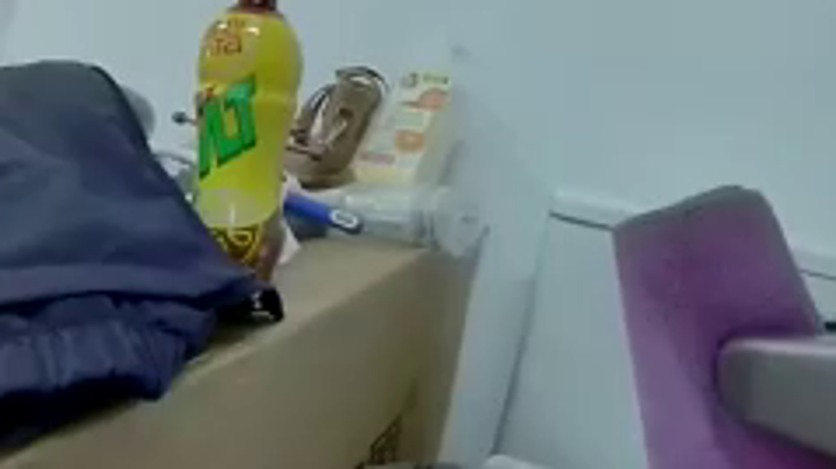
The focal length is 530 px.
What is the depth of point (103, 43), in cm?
101.1
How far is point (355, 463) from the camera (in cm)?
45.5
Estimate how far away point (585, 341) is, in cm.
53.0
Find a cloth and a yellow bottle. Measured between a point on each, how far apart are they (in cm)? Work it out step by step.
Cloth: at (697, 281), depth ≈ 15.1 cm
Yellow bottle: at (239, 131), depth ≈ 30.6 cm
Offset across the image ≈ 20.7 cm
Depth offset = 30.6 - 15.1 = 15.5 cm
Straight-line distance = sqrt(offset across the image^2 + depth offset^2) = sqrt(20.7^2 + 15.5^2) = 25.9 cm
